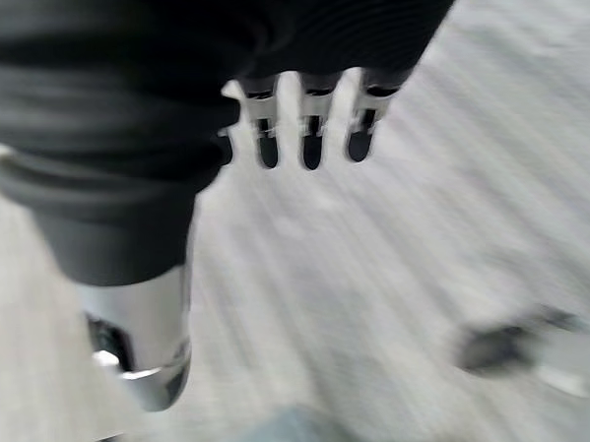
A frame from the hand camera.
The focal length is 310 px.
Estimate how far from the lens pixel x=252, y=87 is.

Close to 0.148 meters.

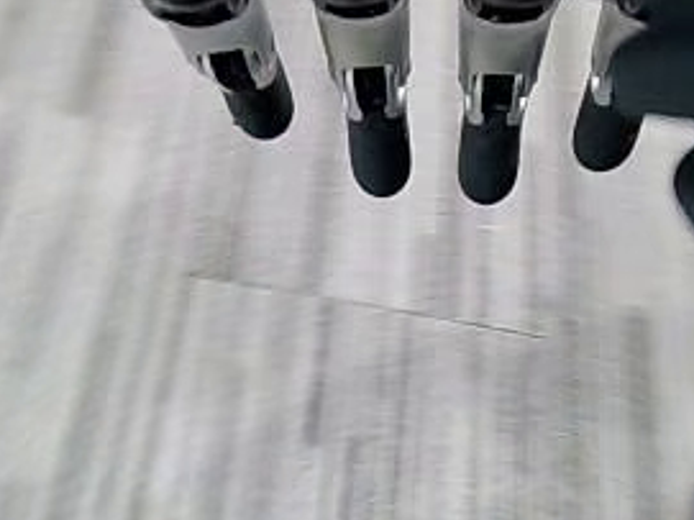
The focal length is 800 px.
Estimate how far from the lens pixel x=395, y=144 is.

Close to 0.191 meters.

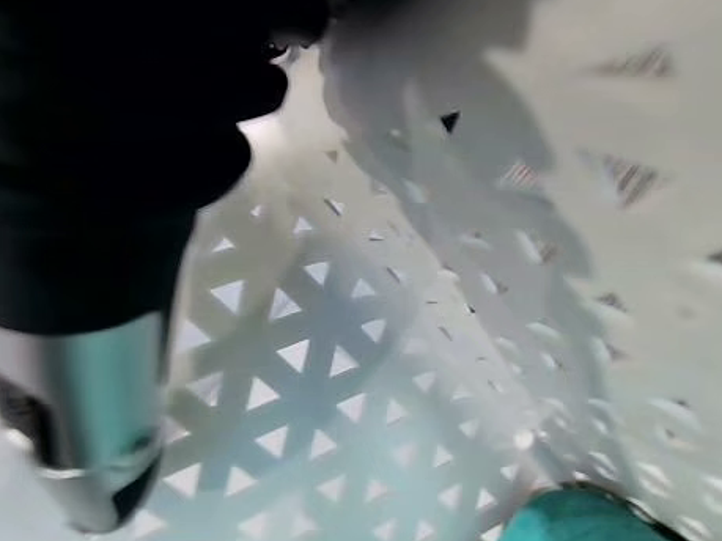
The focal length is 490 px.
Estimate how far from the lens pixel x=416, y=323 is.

Close to 0.154 meters.

